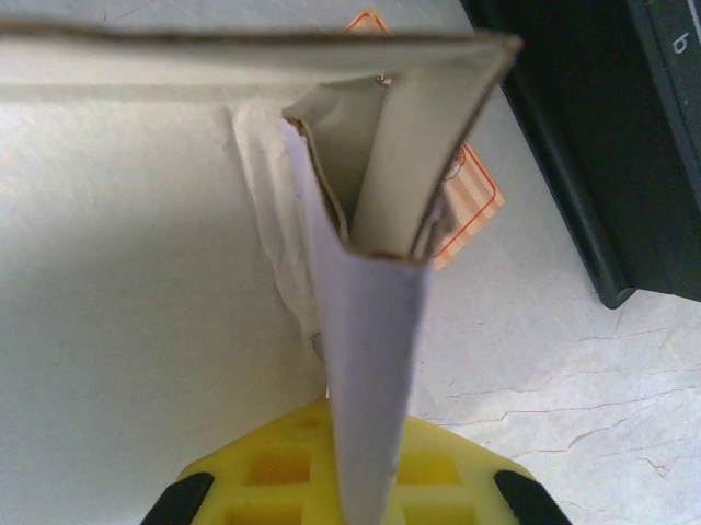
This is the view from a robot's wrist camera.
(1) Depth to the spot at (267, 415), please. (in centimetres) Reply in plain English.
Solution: The estimated depth of the spot at (267, 415) from the camera is 11.9 cm.
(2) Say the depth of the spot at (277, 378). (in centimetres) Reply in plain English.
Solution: The spot at (277, 378) lies at roughly 11.8 cm from the camera.
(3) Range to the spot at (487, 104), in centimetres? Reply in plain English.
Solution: The camera is separated from the spot at (487, 104) by 12.3 cm.
